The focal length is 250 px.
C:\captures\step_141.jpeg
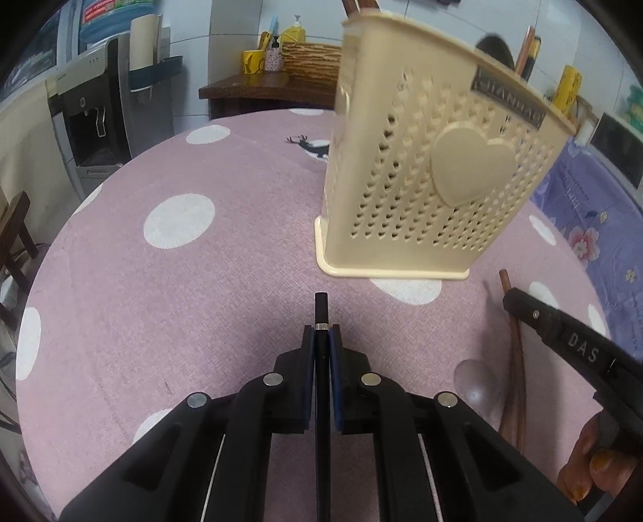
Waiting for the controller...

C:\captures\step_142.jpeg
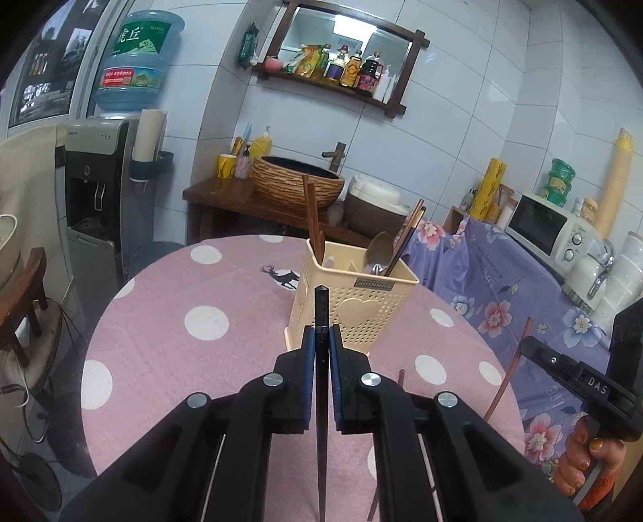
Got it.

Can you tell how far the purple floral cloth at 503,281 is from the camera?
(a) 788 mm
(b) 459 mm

a

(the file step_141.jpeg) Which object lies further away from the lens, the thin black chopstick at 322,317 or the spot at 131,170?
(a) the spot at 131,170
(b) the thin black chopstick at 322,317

a

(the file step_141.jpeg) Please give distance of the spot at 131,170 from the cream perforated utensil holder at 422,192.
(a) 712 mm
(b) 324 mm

b

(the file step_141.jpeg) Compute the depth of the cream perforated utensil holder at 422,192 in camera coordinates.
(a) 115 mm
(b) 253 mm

a

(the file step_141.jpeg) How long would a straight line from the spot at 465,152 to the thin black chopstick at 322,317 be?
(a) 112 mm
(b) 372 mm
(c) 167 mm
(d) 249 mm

a

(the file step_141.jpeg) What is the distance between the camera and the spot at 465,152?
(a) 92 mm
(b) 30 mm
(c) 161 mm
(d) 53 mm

a

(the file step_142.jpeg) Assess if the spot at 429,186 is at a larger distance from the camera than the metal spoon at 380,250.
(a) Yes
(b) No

a

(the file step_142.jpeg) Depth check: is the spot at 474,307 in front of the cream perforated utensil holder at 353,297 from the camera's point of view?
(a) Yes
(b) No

b

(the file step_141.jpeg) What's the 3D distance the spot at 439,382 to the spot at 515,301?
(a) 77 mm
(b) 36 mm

a

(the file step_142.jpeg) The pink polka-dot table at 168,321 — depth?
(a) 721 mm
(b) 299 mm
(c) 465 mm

b

